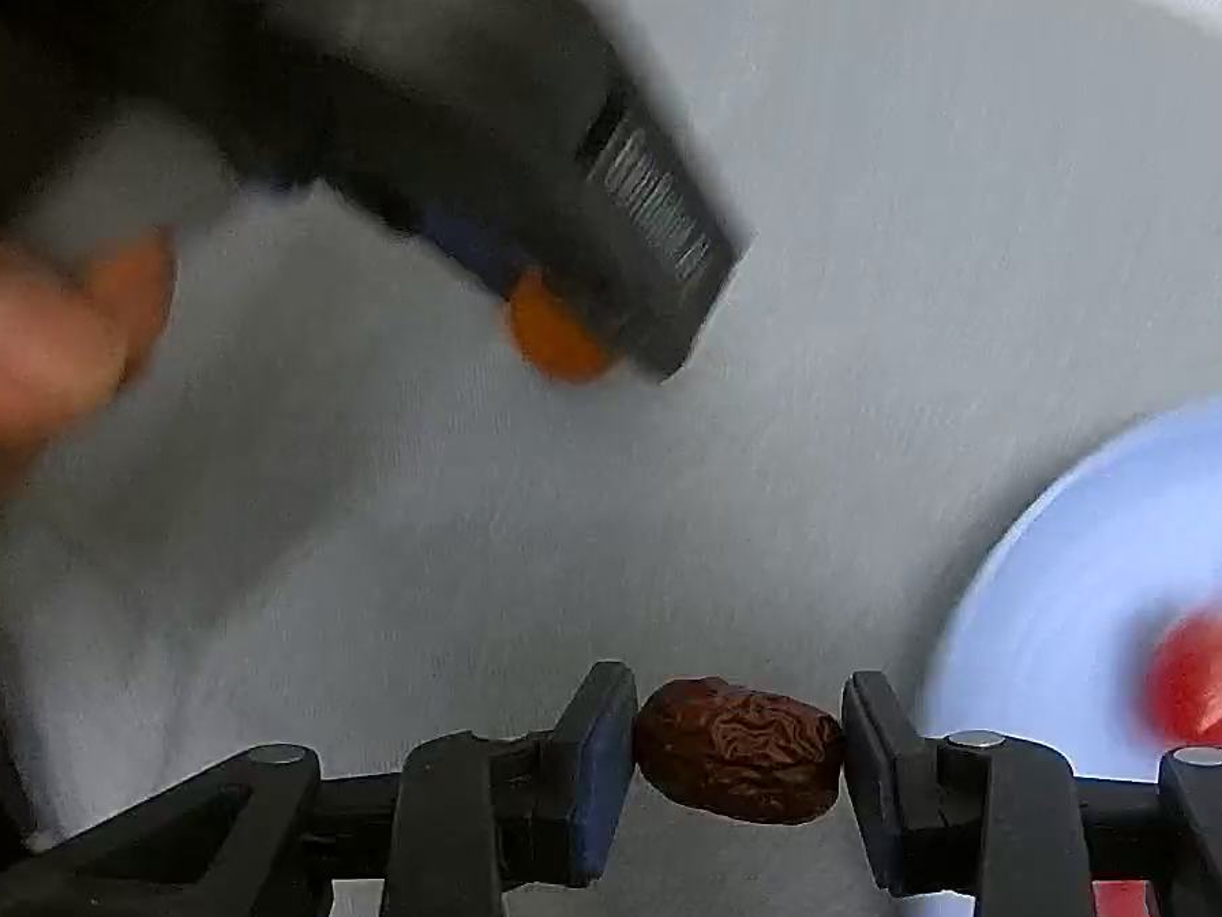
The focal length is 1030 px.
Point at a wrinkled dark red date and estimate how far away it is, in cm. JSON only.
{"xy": [741, 751], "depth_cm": 13.3}
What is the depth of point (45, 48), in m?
0.079
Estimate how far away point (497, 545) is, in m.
0.249
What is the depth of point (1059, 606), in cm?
22.7
